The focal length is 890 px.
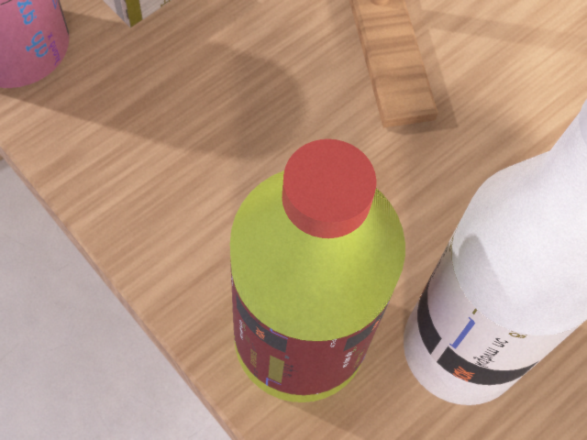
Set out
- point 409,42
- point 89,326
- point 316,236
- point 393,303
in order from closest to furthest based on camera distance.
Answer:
point 316,236 → point 393,303 → point 409,42 → point 89,326

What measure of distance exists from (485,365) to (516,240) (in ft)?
0.306

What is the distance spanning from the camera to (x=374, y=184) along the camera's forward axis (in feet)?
0.935

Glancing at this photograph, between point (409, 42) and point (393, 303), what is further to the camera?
point (409, 42)

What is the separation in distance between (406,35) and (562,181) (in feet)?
0.849

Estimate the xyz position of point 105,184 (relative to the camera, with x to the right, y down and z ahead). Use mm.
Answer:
(-100, -19, 471)

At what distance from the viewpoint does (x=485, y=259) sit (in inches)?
12.09

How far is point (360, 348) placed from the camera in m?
0.373

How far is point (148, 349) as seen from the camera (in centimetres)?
137.9

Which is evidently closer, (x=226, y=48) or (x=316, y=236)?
(x=316, y=236)

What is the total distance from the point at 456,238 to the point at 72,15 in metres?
0.291

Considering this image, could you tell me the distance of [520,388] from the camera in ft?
1.431

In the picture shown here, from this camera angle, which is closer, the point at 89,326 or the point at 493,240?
the point at 493,240

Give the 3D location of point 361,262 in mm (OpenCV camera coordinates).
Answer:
(24, 15, 308)

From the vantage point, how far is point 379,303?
0.323 meters

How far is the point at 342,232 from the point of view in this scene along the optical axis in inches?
11.34

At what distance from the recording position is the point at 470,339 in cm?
35.4

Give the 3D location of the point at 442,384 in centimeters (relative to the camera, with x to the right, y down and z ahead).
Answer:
(6.9, 7.7, 41.4)

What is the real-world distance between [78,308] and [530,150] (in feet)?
3.409

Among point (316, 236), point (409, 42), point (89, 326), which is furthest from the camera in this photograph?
point (89, 326)

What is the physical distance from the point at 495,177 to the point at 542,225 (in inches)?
1.59

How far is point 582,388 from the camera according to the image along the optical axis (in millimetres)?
438

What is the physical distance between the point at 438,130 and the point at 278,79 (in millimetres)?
95
